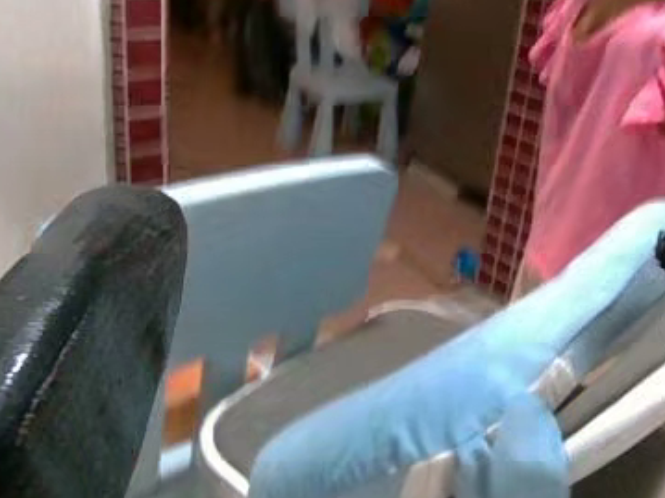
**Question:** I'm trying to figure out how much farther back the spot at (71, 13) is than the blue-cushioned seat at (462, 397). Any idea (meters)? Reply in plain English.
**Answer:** I'd say 0.402 m.

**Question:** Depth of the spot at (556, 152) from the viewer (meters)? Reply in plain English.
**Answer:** 1.000 m from the camera.

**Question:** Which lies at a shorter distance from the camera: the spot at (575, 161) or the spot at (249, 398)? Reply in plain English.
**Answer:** I'd say the spot at (249, 398).

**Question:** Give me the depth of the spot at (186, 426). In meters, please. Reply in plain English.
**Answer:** Around 0.816 m.

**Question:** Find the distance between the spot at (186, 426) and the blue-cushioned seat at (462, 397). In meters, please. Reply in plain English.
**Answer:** Approximately 0.441 m.

